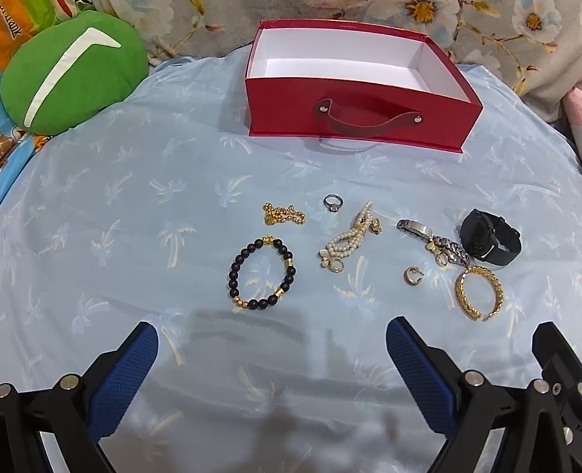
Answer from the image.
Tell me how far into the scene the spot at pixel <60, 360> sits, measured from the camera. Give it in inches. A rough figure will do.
7

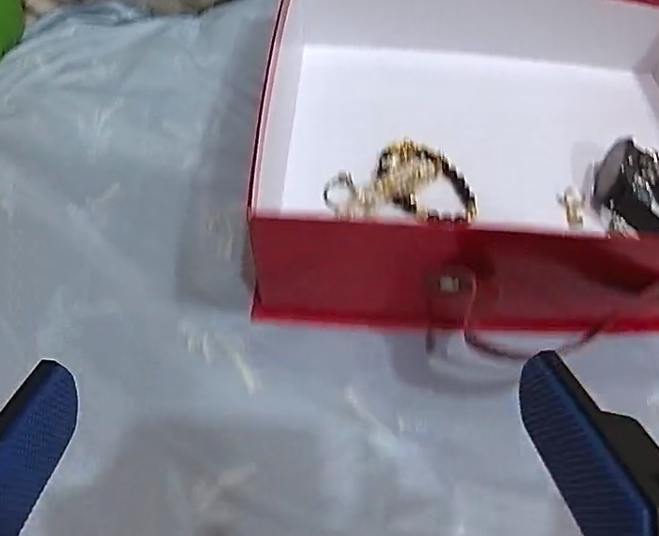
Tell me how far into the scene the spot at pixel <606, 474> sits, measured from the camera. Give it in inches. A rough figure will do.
3

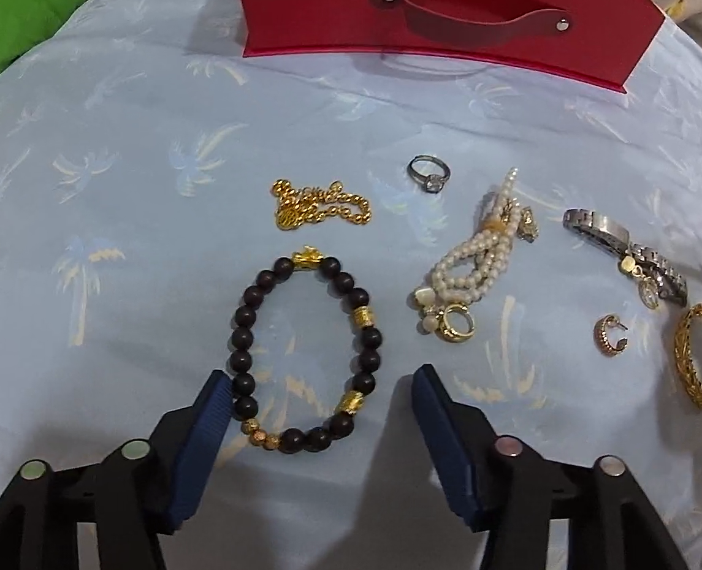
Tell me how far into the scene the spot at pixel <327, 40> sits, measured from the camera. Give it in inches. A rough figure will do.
9

